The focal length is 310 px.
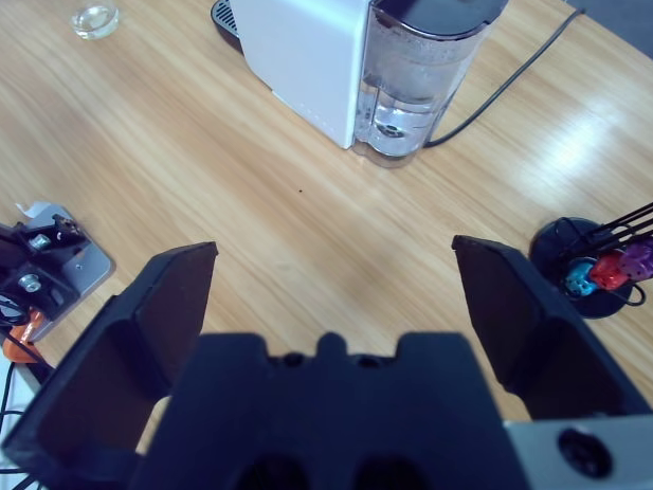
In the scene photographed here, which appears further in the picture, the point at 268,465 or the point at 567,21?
the point at 567,21

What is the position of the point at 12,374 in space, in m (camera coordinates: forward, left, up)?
(0.297, 0.310, -0.127)

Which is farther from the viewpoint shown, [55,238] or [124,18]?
[124,18]

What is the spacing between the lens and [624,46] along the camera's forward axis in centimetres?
43.8

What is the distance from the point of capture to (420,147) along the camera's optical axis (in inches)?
14.25

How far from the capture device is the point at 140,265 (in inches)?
13.05

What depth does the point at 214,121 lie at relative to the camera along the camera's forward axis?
39.1 cm

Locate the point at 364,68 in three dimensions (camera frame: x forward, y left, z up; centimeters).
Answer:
(27.1, -3.2, 14.9)

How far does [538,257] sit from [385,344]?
19.0 centimetres

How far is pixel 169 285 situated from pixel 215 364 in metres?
0.04

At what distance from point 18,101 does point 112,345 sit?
52.4 centimetres

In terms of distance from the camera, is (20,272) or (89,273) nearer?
(20,272)

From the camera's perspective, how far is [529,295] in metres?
0.08

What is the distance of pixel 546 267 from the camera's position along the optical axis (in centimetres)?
32.8

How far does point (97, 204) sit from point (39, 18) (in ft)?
1.12

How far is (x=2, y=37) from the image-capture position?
439 mm

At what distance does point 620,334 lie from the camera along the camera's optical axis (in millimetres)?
311

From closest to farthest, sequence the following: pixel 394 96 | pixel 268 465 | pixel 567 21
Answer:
pixel 268 465, pixel 394 96, pixel 567 21

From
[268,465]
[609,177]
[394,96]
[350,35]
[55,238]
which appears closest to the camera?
[268,465]

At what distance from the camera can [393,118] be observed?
301 mm

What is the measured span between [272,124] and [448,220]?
0.781 feet

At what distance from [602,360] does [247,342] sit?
0.07 m

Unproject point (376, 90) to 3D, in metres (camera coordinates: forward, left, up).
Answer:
(0.282, -0.044, 0.136)
